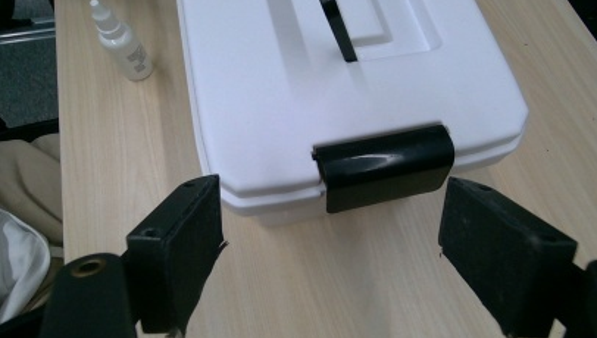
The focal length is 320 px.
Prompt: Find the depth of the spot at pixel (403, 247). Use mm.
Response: ~288 millimetres

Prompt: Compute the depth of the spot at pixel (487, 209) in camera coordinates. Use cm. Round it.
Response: ~8 centimetres

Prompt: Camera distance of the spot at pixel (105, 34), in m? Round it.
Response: ~0.27 metres

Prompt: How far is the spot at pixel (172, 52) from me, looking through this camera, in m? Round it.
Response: ~0.34 metres

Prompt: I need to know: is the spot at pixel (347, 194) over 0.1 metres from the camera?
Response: yes

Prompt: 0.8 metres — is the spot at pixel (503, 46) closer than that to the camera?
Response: yes

